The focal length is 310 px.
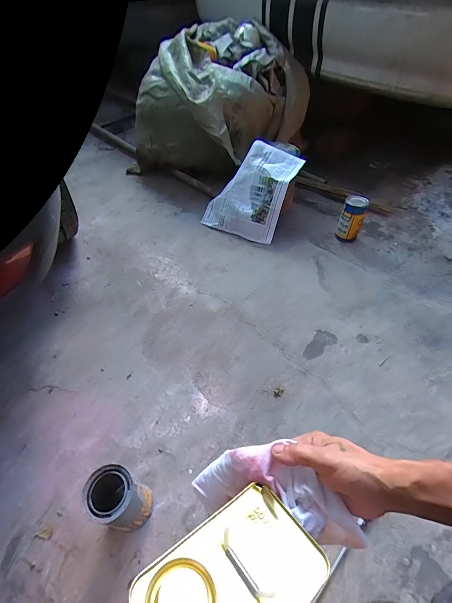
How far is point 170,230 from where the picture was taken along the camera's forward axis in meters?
1.048

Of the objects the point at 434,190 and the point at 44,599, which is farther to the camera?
the point at 434,190

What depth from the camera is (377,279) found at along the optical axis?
0.894 meters

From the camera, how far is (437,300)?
0.837m

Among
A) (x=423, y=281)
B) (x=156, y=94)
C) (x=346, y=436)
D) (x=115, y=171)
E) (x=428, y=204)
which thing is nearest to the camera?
(x=346, y=436)

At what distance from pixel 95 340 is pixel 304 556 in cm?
63.5

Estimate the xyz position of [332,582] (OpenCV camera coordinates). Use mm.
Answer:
(159, 419, 459)

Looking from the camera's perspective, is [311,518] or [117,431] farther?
[117,431]

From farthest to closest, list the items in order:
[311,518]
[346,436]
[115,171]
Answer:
[115,171] > [346,436] > [311,518]

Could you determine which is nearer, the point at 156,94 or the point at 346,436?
the point at 346,436

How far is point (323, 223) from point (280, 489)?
0.926 meters

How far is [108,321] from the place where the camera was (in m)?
0.807

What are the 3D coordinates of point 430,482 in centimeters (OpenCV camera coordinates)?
(20.6, 18.2, 31.0)

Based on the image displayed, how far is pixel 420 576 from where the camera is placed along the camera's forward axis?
461 millimetres

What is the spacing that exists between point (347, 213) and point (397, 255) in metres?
0.210

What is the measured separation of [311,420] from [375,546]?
0.688 feet

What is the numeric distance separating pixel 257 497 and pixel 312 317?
53.1 centimetres

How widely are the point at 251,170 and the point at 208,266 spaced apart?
12.83 inches

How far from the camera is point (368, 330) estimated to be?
2.511 feet

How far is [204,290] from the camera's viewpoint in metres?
0.874

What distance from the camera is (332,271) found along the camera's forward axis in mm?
910

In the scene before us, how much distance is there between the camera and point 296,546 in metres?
0.310

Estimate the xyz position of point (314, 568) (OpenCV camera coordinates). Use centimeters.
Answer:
(8.5, 25.6, 29.5)
